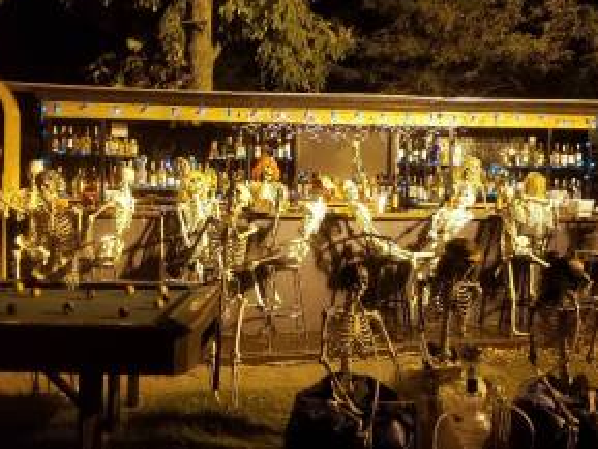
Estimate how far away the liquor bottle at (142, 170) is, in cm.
1455.5
